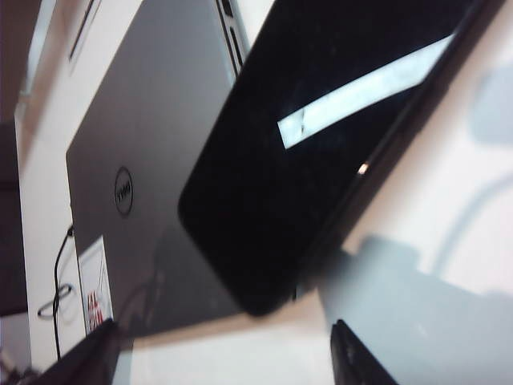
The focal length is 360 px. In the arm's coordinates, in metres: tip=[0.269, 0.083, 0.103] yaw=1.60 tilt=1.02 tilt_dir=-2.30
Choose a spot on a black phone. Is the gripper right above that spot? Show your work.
Black phone: pixel (341, 78)
Where the gripper would land: (384, 298)
Error right in the image ≈ -0.005 m
Error up in the image ≈ 0.084 m
Image right, in the arm's axes = (cos(yaw), sin(yaw)) = (cos(1.60), sin(1.60)) = (-0.029, 1.000)
Image up, in the arm's axes = (-sin(yaw), cos(yaw)) = (-1.000, -0.029)
Move = error right × image right + error up × image up = -0.005 × (-0.029, 1.000) + 0.084 × (-1.000, -0.029) = (-0.084, -0.007) m
Target = tip + move = (0.269, 0.083) + (-0.084, -0.007) = (0.185, 0.076) m
Distance to move = √((-0.084)² + (-0.007)²) = 0.084 m
Lined up (within 0.02 m)? 0.084 ≥ 0.02, so no
